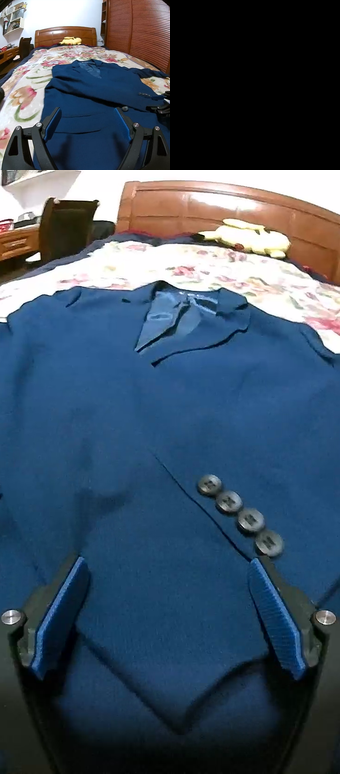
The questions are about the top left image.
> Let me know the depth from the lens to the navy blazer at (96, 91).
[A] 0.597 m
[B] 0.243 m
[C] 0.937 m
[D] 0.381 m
B
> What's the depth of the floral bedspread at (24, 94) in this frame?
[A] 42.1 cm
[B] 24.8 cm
B
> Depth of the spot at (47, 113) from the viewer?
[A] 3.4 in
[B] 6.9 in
B
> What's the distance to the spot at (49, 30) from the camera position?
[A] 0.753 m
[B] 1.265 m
B
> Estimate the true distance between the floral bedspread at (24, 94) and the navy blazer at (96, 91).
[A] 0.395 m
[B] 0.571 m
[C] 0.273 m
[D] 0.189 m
C
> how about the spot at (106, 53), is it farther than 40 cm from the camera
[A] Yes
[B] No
A
